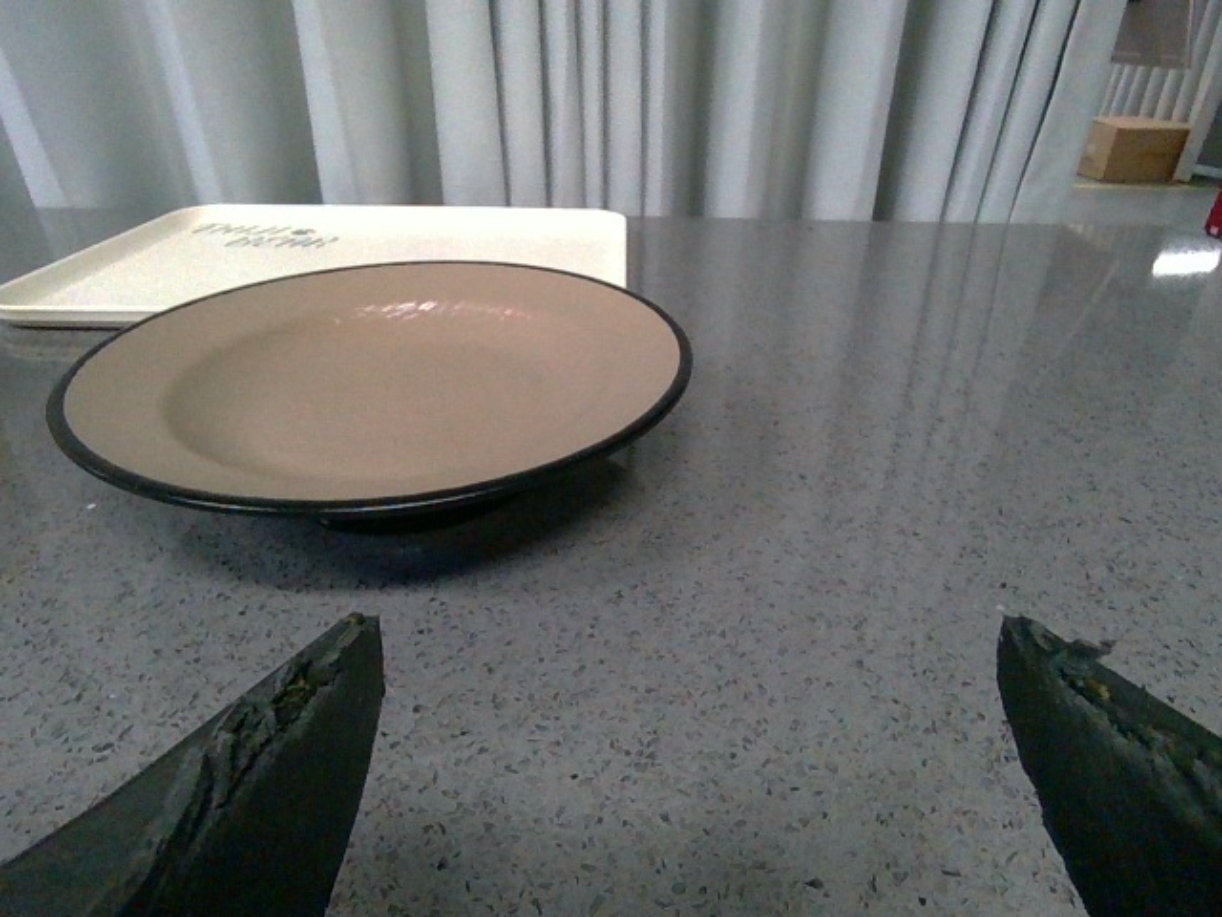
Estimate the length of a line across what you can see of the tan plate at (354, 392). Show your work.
Physical size ~ 20.9 cm
Edge pixels: (48, 418), (689, 363)
Size in pixels = sqrt((689 - 48)**2 + (418 - 363)**2) = 643 px
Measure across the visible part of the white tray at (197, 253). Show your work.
Physical size ~ 41.7 cm
Edge pixels: (20, 277), (625, 228)
Size in pixels = sqrt((625 - 20)**2 + (277 - 228)**2) = 607 px
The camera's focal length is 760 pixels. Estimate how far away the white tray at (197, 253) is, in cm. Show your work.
Distance from the camera = focal length * physical size / size in pixels = 760 * 41.7 / 607 = 52.2 cm
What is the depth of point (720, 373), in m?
0.392
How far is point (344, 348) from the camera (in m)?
0.347
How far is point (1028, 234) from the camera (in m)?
0.671
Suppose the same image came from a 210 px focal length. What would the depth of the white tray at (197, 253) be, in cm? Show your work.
Distance from the camera = focal length * physical size / size in pixels = 210 * 41.7 / 607 = 14.4 cm
